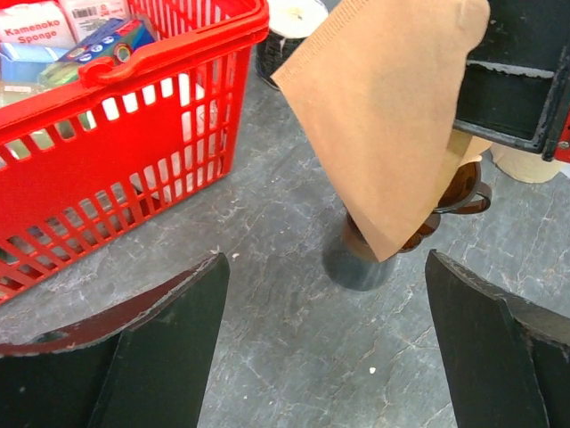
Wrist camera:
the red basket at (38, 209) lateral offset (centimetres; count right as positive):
-24.0
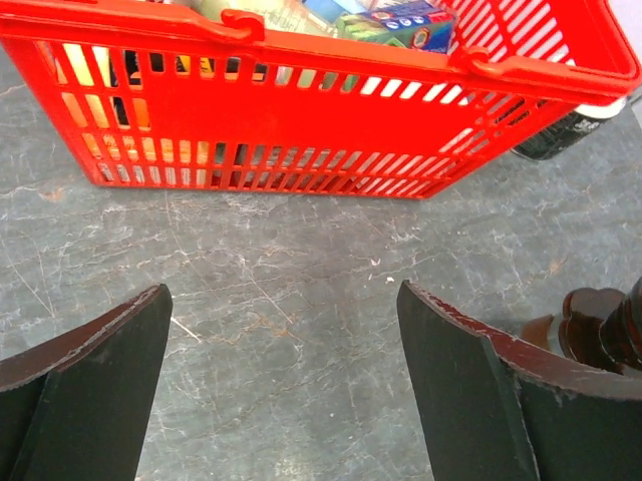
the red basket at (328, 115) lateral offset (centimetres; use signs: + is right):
3.2
